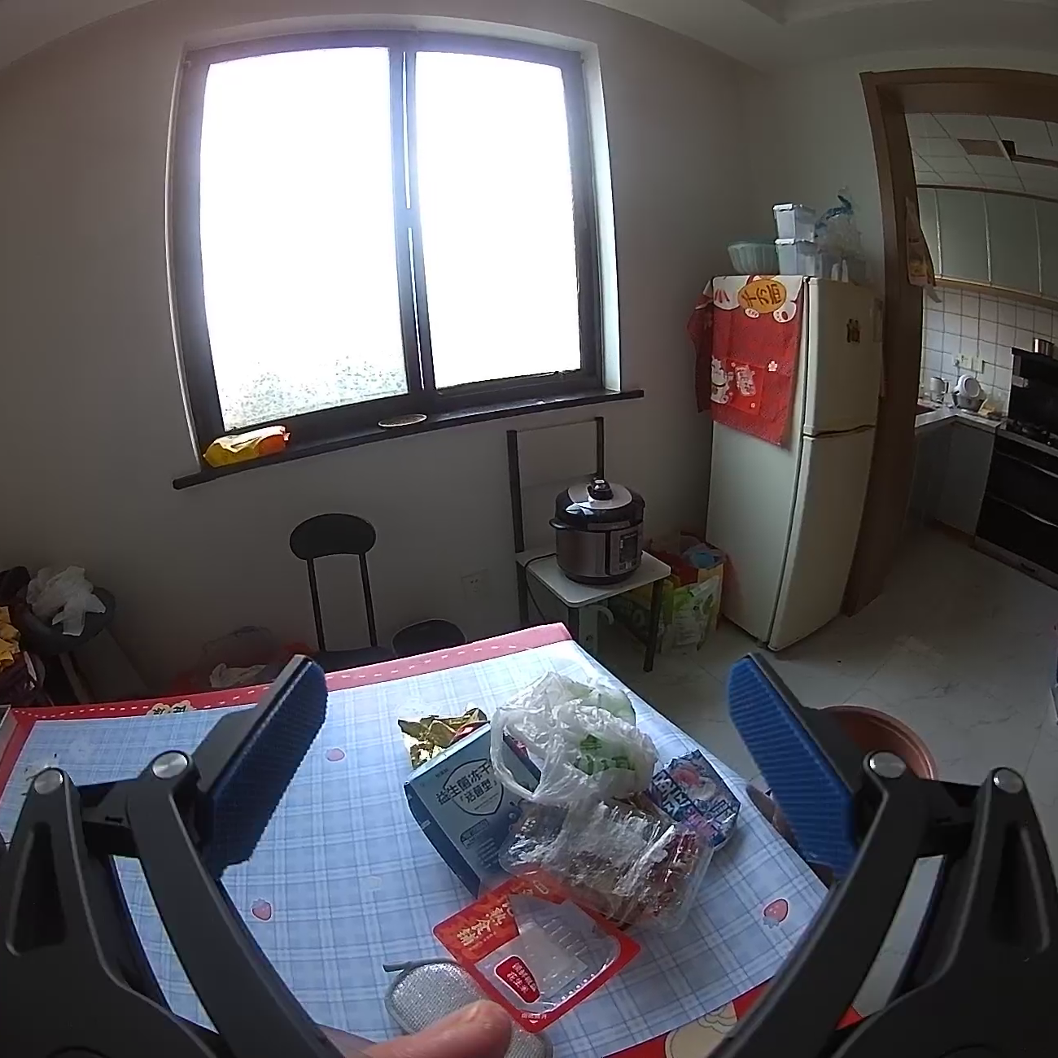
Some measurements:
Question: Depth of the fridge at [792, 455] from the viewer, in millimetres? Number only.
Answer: 1480

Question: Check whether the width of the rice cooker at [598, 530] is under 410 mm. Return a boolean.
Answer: True

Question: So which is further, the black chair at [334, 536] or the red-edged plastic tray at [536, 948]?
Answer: black chair

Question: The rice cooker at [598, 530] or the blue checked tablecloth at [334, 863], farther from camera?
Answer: rice cooker

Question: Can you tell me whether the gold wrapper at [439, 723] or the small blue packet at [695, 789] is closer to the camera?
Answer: small blue packet

